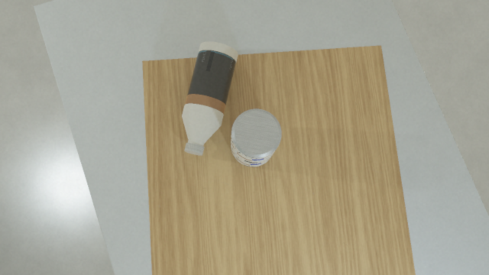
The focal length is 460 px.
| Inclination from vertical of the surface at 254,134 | 90° |
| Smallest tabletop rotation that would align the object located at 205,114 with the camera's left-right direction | 77° |
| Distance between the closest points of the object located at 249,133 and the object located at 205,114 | 2 cm |
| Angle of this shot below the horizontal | 79° |
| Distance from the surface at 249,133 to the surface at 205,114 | 9 cm |
